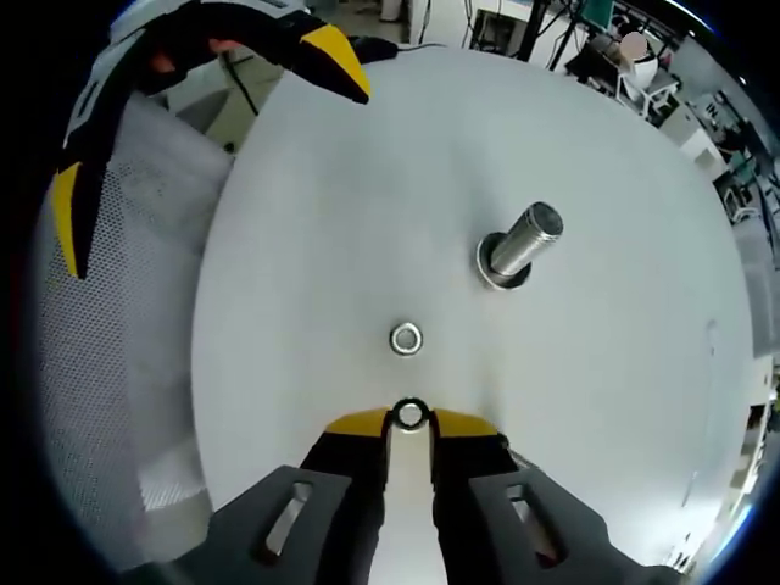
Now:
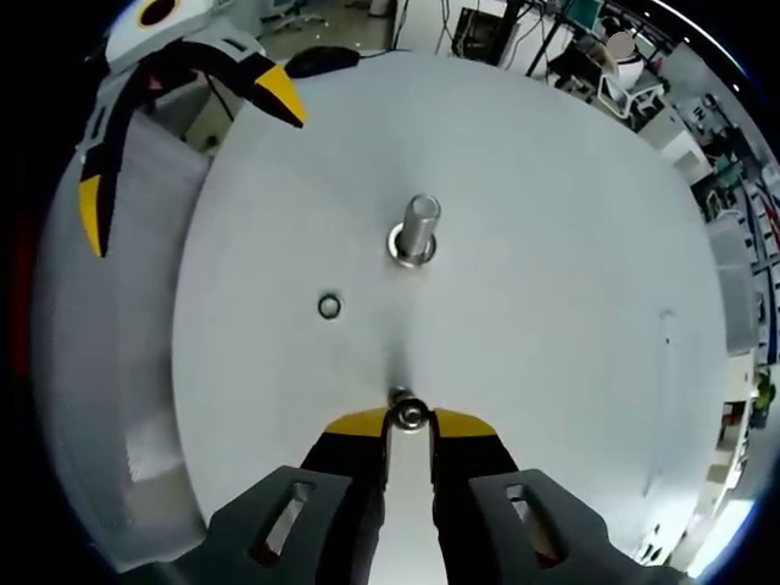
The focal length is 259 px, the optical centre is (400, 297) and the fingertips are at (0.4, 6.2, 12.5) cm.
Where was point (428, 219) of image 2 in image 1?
[550, 235]
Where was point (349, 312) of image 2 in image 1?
[432, 344]
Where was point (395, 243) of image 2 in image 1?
[485, 260]
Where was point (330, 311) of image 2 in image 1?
[408, 342]
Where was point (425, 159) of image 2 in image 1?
[494, 164]
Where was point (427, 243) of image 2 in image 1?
[528, 261]
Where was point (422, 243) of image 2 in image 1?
[524, 261]
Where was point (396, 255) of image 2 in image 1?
[486, 274]
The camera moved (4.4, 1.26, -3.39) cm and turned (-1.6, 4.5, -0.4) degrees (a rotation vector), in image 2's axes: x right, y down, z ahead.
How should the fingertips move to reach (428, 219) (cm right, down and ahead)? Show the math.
Match in image 1: (550, 235)
Lens distortion: too large to triangulate
Estimated depth ≈ 13.6 cm
Right of the camera = (x − centre x) × depth / focal length = (428 − 400) × 13.6 / 259 = 1.5 cm
Down from the camera = (y − centre y) × depth / focal length = (219 − 297) × 13.6 / 259 = -4.1 cm
From the fingertips = (right, down, depth) − fingertips = (1.5, -4.1, 13.6) − (0.4, 6.2, 12.5) = (1.1, -10.3, 1.1) cm
Between the fingers? no
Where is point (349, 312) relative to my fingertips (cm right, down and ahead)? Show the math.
Match in image 1: (432, 344)
Lens distortion: small
Without the rotation = (432, 344) rotated by (1.6, -4.5, 0.4) degrees = (411, 336)
Disparity in x = 411 − 349 = 62 px
Pixels from centre = 411 − 400 = 11 px
Depth = (focal length × move right − pixels from centre × move ahead) / disparity = (259 × 4.4 − 11 × (-3.39)) / 62 = (1139.6 − (-37.29)) / 62 = 1176.89 / 62 = 19.0 cm
Right of the camera = (x − centre x) × depth / focal length = (349 − 400) × 19.0 / 259 = -3.7 cm
Down from the camera = (y − centre y) × depth / focal length = (312 − 297) × 19.0 / 259 = 1.1 cm
From the fingertips = (right, down, depth) − fingertips = (-3.7, 1.1, 19.0) − (0.4, 6.2, 12.5) = (-4.1, -5.1, 6.5) cm
Between the fingers? no
